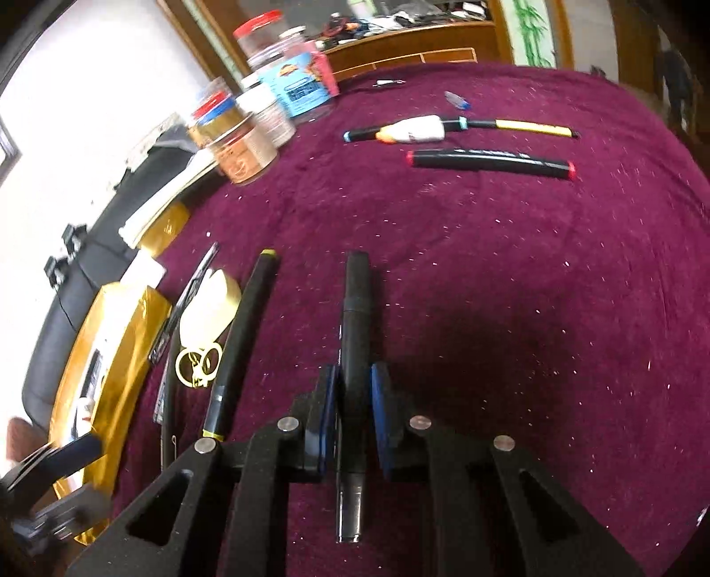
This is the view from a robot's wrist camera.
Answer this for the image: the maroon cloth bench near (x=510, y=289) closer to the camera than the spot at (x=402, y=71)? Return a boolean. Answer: True
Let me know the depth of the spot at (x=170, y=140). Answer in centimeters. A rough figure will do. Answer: 97
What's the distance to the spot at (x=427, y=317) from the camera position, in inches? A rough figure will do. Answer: 6
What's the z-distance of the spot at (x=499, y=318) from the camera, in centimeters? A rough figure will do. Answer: 13
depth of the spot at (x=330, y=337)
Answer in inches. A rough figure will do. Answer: 6
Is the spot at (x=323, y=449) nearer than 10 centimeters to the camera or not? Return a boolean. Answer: True
